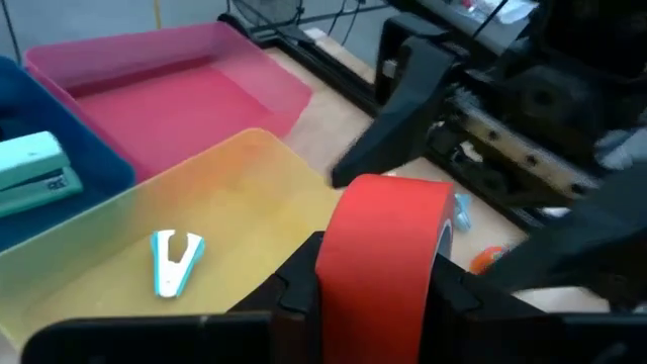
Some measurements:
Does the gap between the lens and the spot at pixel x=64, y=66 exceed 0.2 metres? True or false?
true
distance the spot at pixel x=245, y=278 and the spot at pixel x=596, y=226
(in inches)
10.8 inches
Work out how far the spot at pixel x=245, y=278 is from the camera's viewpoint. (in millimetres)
310 millimetres
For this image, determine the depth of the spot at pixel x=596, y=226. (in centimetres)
10.1 centimetres
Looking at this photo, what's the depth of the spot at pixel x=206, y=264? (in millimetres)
304 millimetres
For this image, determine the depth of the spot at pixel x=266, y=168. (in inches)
14.2 inches
